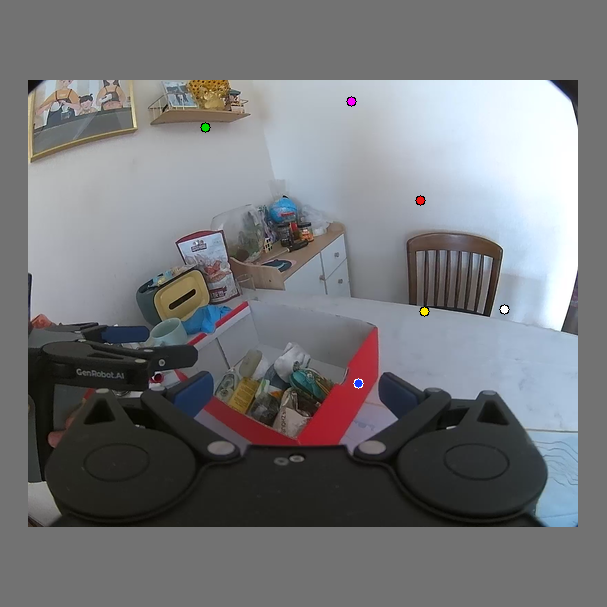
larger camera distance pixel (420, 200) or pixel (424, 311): Pixel (420, 200).
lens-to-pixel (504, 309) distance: 39.1 inches.
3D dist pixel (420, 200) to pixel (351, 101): 22.3 inches.
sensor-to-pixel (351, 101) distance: 33.4 inches.
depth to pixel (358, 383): 13.6 inches.
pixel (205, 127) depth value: 32.0 inches.
